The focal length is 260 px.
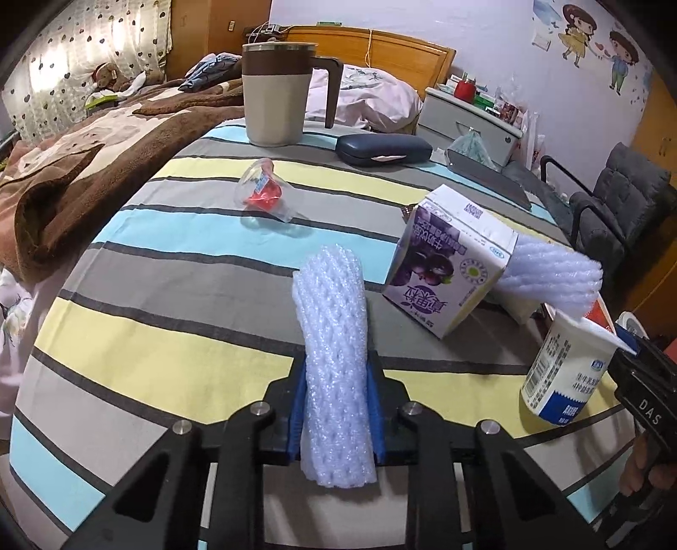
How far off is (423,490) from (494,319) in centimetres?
15.5

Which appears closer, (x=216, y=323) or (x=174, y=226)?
(x=216, y=323)

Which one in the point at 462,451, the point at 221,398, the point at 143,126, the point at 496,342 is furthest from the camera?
the point at 143,126

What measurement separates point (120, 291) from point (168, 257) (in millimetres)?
41

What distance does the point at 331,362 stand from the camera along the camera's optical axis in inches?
4.04

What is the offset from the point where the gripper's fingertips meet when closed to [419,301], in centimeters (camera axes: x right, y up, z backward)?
(4.7, 3.0, -1.0)

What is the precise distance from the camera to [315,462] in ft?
0.276

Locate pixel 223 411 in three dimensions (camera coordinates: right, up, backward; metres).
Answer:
(-0.052, -0.055, -0.104)

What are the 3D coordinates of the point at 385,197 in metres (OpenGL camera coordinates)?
(0.048, 0.090, -0.233)

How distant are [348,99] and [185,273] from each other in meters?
0.772

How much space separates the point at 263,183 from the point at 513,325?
0.710 feet

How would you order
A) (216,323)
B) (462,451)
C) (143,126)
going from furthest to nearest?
(143,126), (216,323), (462,451)

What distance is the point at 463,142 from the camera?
0.742 m

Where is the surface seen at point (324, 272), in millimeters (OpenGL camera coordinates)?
(-5, 9, -126)

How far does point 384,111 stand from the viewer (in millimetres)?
720

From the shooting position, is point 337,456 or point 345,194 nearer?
point 337,456

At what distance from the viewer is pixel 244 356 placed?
12.2 cm

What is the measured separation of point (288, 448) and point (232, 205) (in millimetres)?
184

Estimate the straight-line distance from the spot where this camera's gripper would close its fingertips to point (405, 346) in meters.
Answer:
0.041

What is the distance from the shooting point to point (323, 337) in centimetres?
10.9

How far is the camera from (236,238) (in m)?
0.169

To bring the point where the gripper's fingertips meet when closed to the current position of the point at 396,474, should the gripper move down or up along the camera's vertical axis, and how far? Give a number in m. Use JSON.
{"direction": "down", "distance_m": 0.050}

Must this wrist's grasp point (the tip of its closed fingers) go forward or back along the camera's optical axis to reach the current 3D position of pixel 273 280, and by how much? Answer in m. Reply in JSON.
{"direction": "forward", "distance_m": 0.023}

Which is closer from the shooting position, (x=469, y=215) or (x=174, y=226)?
(x=469, y=215)

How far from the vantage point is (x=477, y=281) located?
0.105 m

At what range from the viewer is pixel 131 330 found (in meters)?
0.115

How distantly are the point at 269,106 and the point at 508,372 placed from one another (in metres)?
0.333
